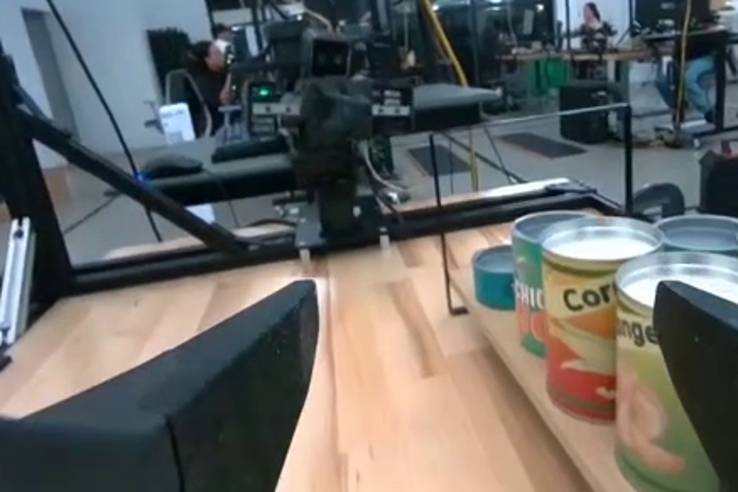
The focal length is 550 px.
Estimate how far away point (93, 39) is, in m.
4.510
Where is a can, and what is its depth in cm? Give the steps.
Location: (591, 246)
Opposite edges: (557, 404), (608, 218)
Apparent size = √((608 - 557)² + (404 - 218)²) = 193 px
Real size ≈ 11.5 cm
Depth = focal length · real size / apparent size = 550 · 11.5 / 193 = 32.8 cm
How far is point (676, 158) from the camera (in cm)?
386.9
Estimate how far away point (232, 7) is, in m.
4.713
